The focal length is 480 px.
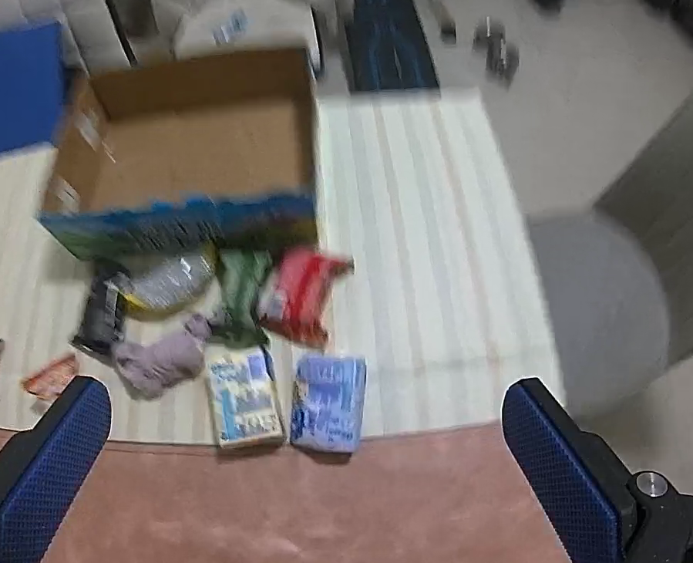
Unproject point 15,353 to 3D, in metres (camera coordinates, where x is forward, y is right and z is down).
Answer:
(0.547, -0.461, 0.112)

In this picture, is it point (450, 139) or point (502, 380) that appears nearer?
point (502, 380)

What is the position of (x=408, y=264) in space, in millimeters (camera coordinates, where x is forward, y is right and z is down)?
(602, 79, -20)

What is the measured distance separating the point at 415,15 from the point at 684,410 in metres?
1.672

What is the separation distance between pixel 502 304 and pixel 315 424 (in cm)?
27.2

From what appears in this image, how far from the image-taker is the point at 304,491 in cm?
48.9

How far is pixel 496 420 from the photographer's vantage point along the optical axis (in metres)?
0.521

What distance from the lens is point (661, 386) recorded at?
3.921ft

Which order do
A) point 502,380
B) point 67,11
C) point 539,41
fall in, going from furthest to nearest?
1. point 539,41
2. point 67,11
3. point 502,380

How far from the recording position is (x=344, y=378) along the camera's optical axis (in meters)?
0.512

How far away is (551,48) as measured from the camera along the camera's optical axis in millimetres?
1823

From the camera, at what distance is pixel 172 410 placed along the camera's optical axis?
20.60 inches

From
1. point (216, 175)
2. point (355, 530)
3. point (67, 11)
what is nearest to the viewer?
point (355, 530)

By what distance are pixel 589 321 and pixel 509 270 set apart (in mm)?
392

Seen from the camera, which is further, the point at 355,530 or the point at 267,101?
the point at 267,101

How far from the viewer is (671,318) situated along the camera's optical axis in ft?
2.740

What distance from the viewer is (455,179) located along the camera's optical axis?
656 millimetres

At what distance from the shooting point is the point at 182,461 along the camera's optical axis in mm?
499

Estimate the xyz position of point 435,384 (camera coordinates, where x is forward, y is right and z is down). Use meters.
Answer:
(0.539, 0.104, 0.120)

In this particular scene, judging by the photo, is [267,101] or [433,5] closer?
[267,101]

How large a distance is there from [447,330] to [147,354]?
1.154 feet

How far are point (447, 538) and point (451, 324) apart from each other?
10.03 inches

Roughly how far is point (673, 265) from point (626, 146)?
1.040 metres
